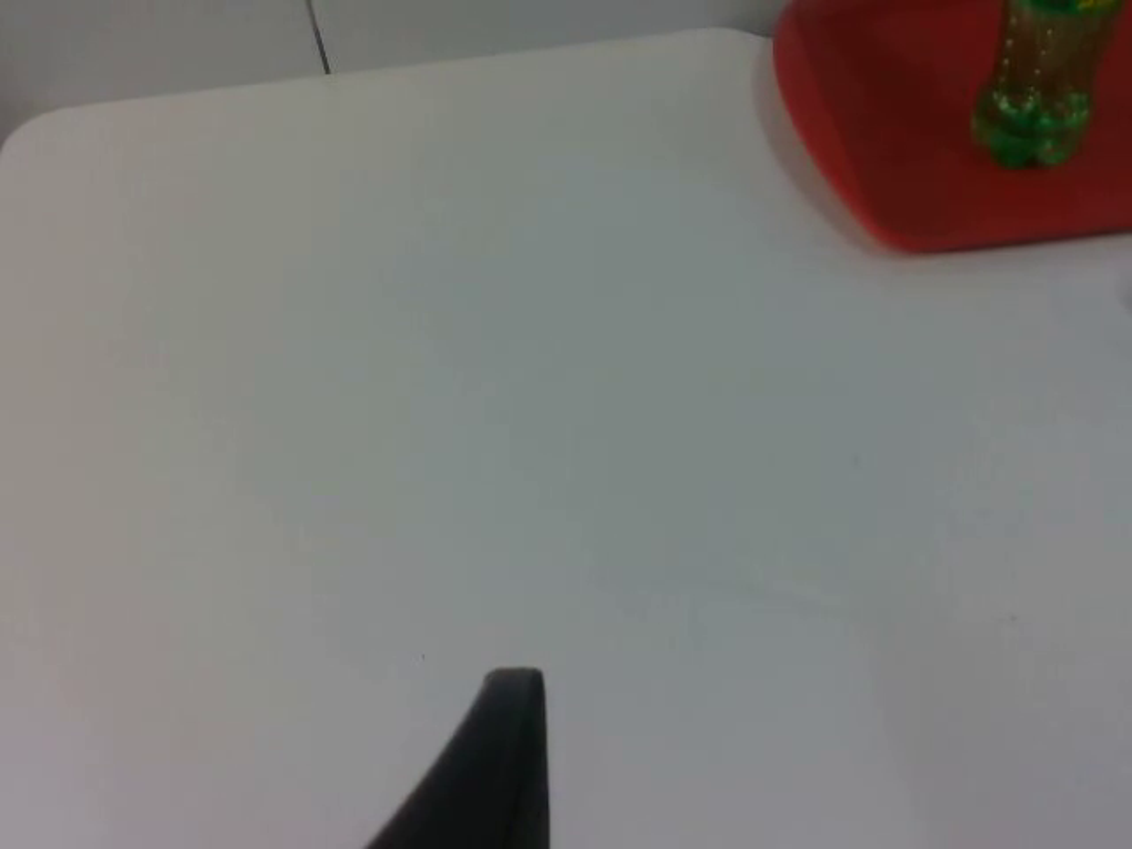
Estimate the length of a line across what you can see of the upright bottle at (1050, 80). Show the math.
Real size: about 5.3 cm
Edge pixels: (994, 65), (1089, 91)
Size in pixels = sqrt((1089 - 994)^2 + (91 - 65)^2) = 98 px
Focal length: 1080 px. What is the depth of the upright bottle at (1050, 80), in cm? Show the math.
Depth = focal length * real size / size in pixels = 1080 * 5.3 / 98 = 58.4 cm
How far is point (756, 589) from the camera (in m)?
0.458
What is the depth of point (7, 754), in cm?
43.0
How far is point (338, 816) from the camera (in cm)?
40.6
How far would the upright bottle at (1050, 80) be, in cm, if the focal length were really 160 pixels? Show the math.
Depth = focal length * real size / size in pixels = 160 * 5.3 / 98 = 8.7 cm
